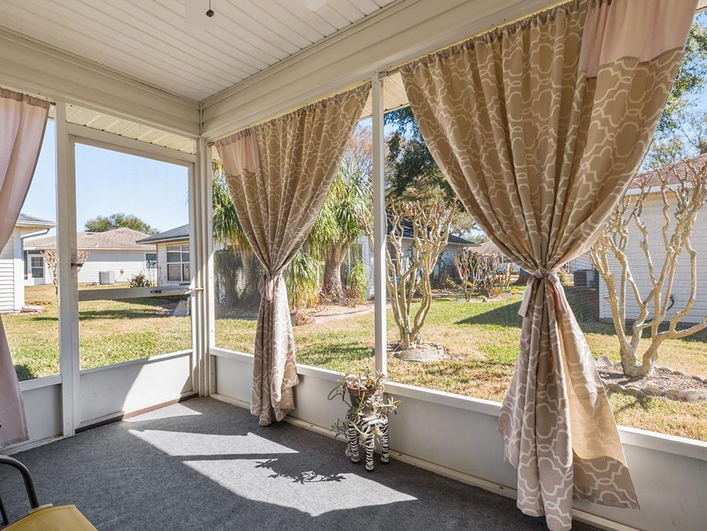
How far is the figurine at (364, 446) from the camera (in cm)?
203.5
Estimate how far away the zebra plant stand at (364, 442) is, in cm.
203.5
